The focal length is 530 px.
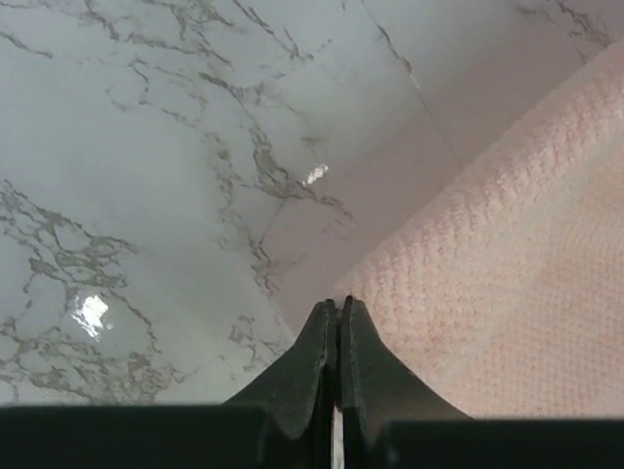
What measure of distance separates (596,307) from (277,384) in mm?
227

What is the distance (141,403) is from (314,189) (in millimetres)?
108

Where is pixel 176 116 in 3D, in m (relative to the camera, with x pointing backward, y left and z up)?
(-0.200, 0.050, 0.043)

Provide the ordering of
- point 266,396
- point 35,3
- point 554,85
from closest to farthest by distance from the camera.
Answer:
point 266,396 < point 35,3 < point 554,85

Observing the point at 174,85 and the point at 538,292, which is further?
the point at 538,292

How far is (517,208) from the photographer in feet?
0.518

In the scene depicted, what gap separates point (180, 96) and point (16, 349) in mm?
108

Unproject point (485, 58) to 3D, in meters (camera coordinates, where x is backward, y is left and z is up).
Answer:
(-0.233, -0.078, 0.078)

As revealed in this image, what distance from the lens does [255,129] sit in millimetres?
208

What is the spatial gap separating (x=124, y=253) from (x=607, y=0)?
0.248 m

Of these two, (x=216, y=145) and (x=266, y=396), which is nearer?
(x=266, y=396)

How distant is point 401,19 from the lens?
0.220 m

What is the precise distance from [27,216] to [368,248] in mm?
129

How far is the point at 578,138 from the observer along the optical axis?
0.161m

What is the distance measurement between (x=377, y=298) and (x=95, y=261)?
0.108 meters

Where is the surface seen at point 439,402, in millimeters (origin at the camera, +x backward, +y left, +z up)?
(-78, -19, -25)

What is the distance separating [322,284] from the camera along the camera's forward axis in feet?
0.733

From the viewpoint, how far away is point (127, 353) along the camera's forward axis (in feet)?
0.670

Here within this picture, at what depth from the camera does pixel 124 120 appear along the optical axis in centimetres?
19.5

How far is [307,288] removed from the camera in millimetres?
222

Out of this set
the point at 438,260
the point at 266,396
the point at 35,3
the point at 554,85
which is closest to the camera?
the point at 266,396

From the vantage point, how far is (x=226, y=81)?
0.203 meters

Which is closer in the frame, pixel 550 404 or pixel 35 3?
pixel 35 3
